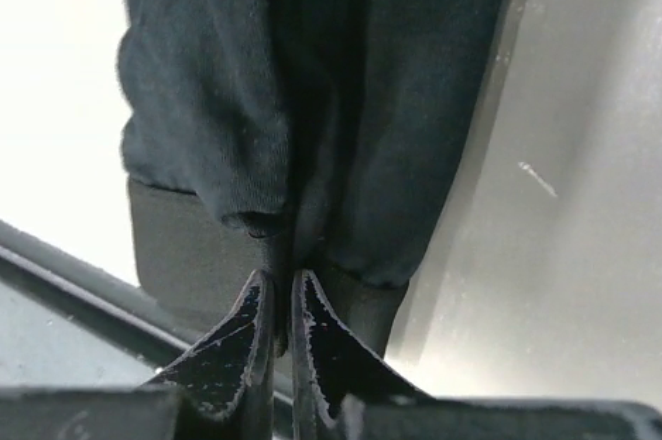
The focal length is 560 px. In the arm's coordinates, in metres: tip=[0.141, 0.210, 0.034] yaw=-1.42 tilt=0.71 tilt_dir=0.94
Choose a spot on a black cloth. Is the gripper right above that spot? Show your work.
Black cloth: at (315, 3)
Going straight down, the gripper lands at: (332, 244)
Offset right in the image ≈ 0.002 m
Offset up in the image ≈ 0.071 m
Image right, in the arm's axes = (cos(yaw), sin(yaw)) = (cos(-1.42), sin(-1.42)) = (0.150, -0.989)
Image up, in the arm's axes = (-sin(yaw), cos(yaw)) = (0.989, 0.150)
Move = offset right × image right + offset up × image up = 0.002 × (0.150, -0.989) + 0.071 × (0.989, 0.150) = (0.071, 0.009) m
New position = tip + move = (0.141, 0.210) + (0.071, 0.009) = (0.212, 0.219) m
Distance to move = √(0.071² + 0.009²) = 0.072 m
Lined up (within 0.02 m)? 0.072 ≥ 0.02, so no
